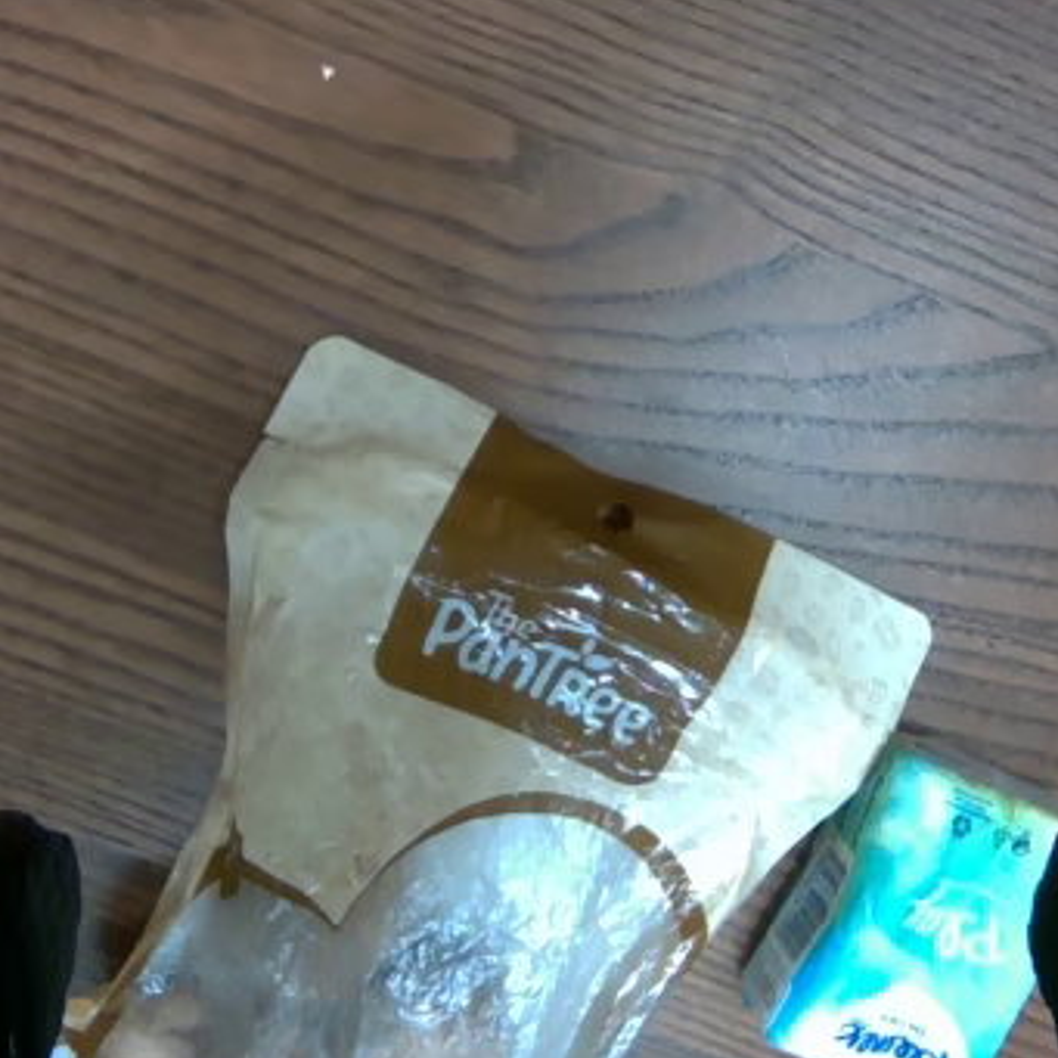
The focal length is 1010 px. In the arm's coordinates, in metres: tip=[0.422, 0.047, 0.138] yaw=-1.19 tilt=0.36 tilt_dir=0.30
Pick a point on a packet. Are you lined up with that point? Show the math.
Packet: pixel (566, 690)
Where the gripper would land: (525, 620)
Gap right in the picture ~ 0.009 m
Gap up in the picture ~ -0.016 m
Picture right, in the arm's axes = (cos(yaw), sin(yaw)) = (cos(-1.19), sin(-1.19)) = (0.372, -0.928)
Picture up, in the arm's axes = (-sin(yaw), cos(yaw)) = (0.928, 0.372)
Move = gap right * picture right + gap up * picture up = 0.009 * (0.372, -0.928) + (-0.016) * (0.928, 0.372) = (-0.012, -0.014) m
Goal = tip + move = (0.422, 0.047) + (-0.012, -0.014) = (0.410, 0.033) m
Length of the move = sqrt((-0.012)**2 + (-0.014)**2) = 0.018 m
Lined up (within 0.02 m)? 0.018 < 0.02, so yes
